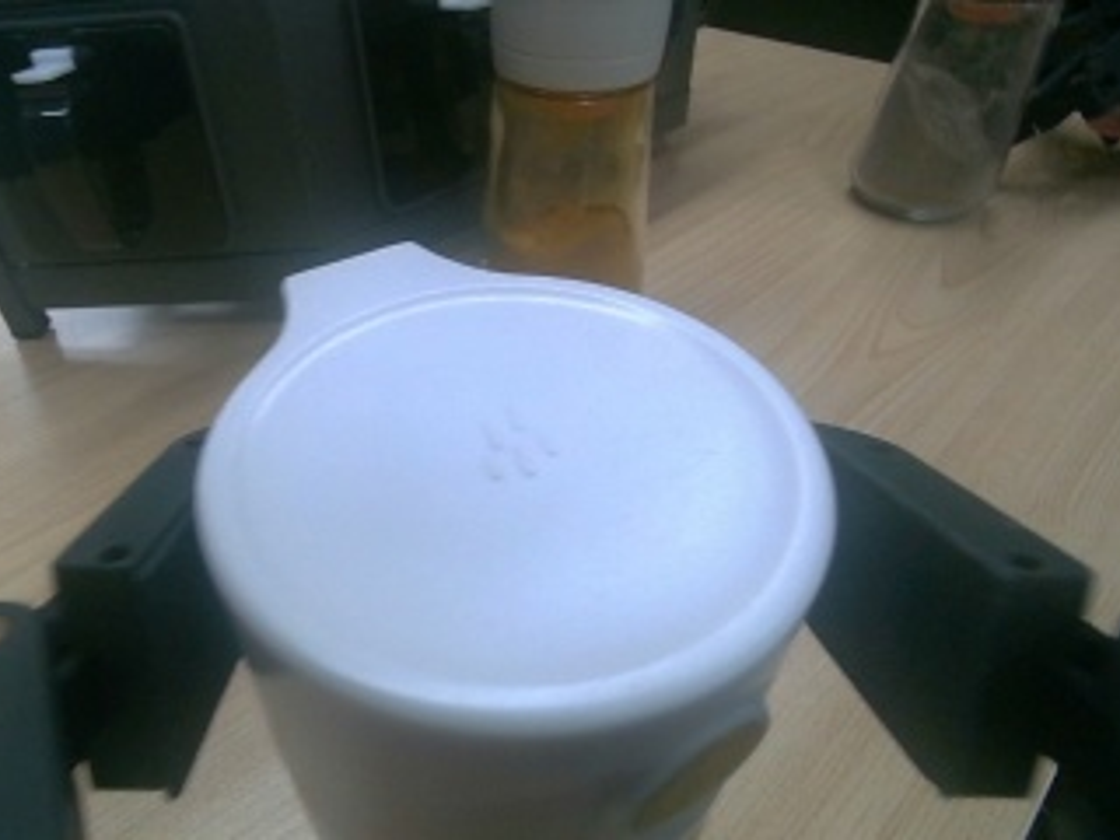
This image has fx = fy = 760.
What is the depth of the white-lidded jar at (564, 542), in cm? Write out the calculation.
True size: about 5.6 cm
Endpoints: (201, 542), (831, 542)
Apparent size = 831 - 201 = 630 px
Distance = focal length * true size / apparent size = 760 * 5.6 / 630 = 6.8 cm
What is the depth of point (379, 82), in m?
0.255
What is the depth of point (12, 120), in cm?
24.1
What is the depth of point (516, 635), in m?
0.060
